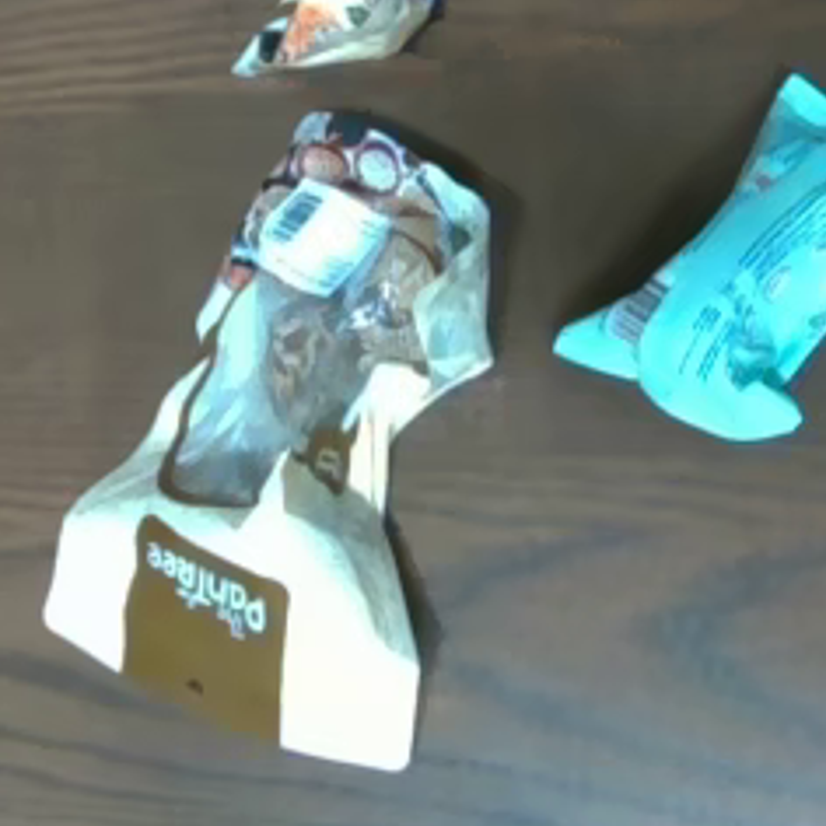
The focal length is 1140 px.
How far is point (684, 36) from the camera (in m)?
0.43
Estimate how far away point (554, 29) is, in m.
0.45
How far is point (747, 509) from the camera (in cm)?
37.1
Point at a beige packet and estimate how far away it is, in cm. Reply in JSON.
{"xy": [229, 586], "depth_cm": 37.7}
